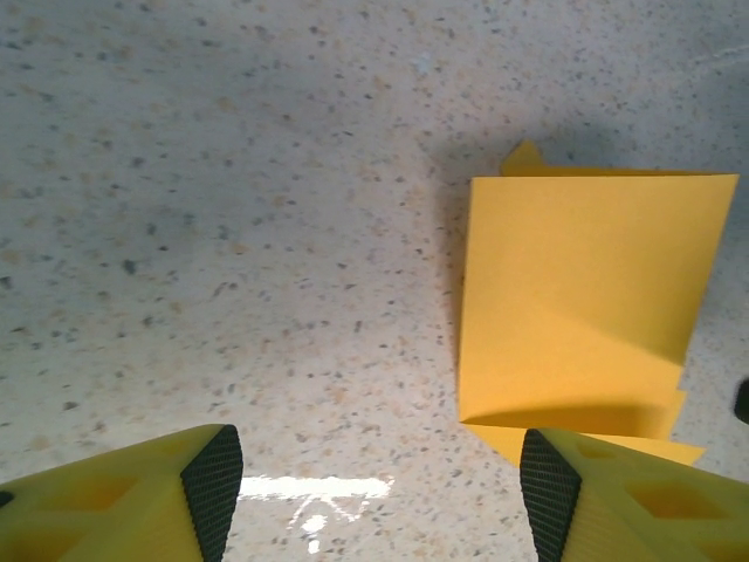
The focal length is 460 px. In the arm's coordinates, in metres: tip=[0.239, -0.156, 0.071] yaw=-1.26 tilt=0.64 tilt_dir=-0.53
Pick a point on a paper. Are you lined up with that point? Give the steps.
Paper: pixel (585, 303)
Going straight down, the gripper lands at: (287, 374)
Gap right in the image ~ 0.103 m
Gap up in the image ~ 0.021 m
Image right, in the arm's axes = (cos(yaw), sin(yaw)) = (cos(-1.26), sin(-1.26)) = (0.306, -0.952)
Image up, in the arm's axes = (-sin(yaw), cos(yaw)) = (0.952, 0.306)
Move = gap right * image right + gap up * image up = 0.103 * (0.306, -0.952) + 0.021 * (0.952, 0.306) = (0.052, -0.092) m
New position = tip + move = (0.239, -0.156) + (0.052, -0.092) = (0.291, -0.248) m
Length of the move = sqrt(0.052**2 + (-0.092)**2) = 0.106 m
Lined up (within 0.02 m)? 0.106 >= 0.02, so no
